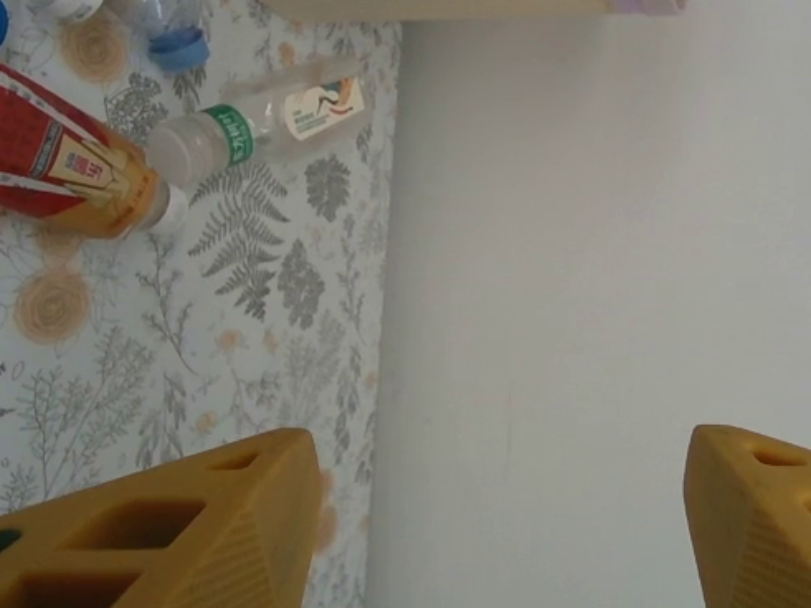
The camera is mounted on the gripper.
Relative to where the hand is now, is the amber bottle at (52, 166) left or right? left
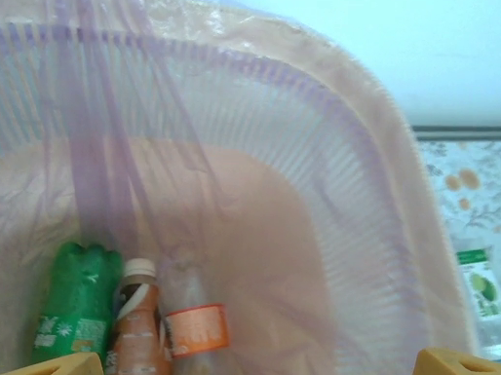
Relative to where the hand is now, is the bin at (371, 178) left or right? right
